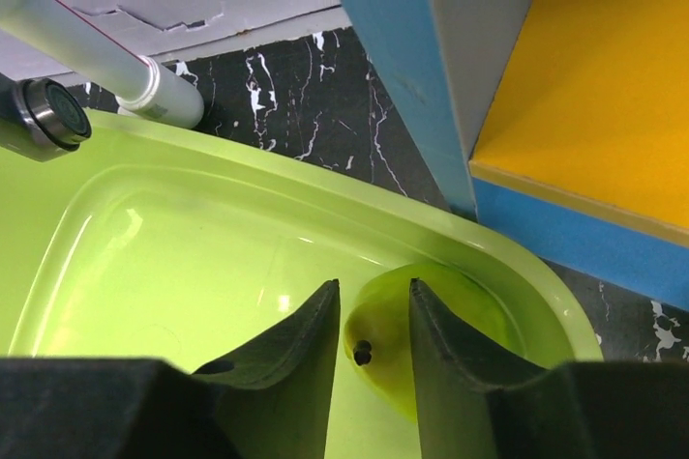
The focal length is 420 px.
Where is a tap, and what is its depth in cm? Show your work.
Position in the image: (25, 113)
Edge pixels: (11, 149), (34, 79)
Span in the image = √((34 − 11)² + (149 − 79)²) = 74 px
True span ≈ 2.6 cm
Distance = focal length × true span ÷ span in the image = 420 × 2.6 ÷ 74 = 14.8 cm
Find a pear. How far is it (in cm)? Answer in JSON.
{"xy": [375, 330], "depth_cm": 15.3}
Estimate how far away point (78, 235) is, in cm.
28.9
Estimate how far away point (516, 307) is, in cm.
18.1
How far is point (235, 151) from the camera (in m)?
0.18
